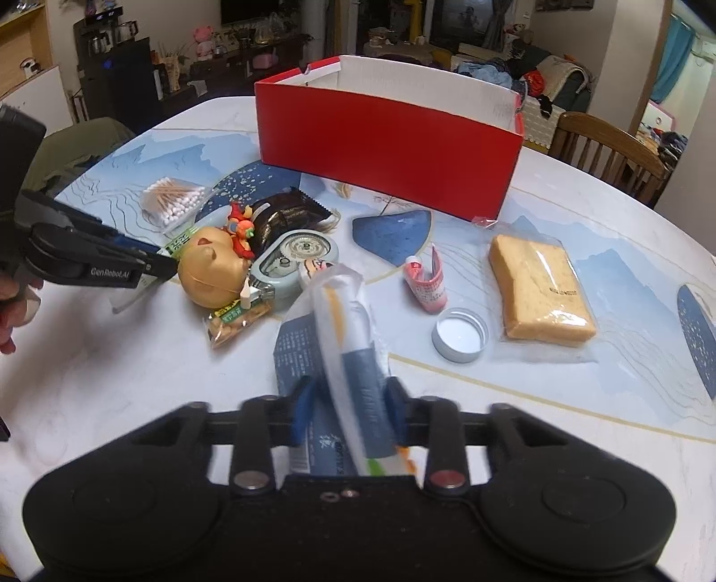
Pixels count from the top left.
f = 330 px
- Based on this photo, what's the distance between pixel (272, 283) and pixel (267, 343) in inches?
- Somewhere around 1.7 inches.
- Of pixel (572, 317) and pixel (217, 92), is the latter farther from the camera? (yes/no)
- yes
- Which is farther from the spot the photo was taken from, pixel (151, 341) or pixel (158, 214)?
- Pixel (158, 214), by depth.
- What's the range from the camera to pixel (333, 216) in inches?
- Depth: 12.2 inches.
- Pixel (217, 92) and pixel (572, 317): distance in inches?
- Just about 125.6 inches.
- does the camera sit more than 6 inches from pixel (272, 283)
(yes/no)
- yes
